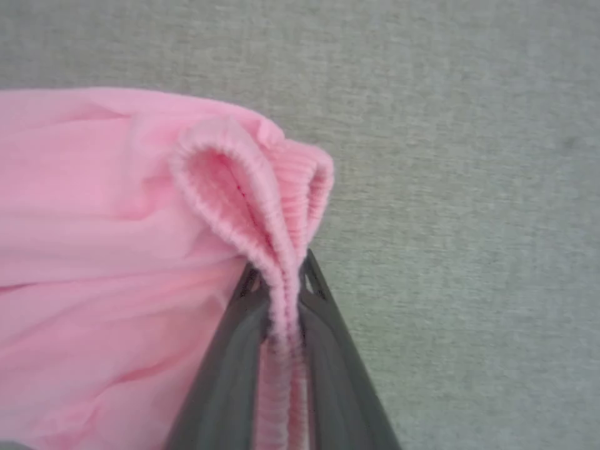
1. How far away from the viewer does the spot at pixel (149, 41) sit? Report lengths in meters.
0.096 meters
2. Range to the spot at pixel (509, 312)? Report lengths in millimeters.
116 millimeters
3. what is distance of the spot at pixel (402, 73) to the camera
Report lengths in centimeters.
10.8 centimeters
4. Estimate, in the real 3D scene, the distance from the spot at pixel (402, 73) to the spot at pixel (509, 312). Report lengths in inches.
3.6 inches
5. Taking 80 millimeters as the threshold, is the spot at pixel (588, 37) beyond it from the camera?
Yep
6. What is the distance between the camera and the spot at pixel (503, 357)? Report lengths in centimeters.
11.6 centimeters
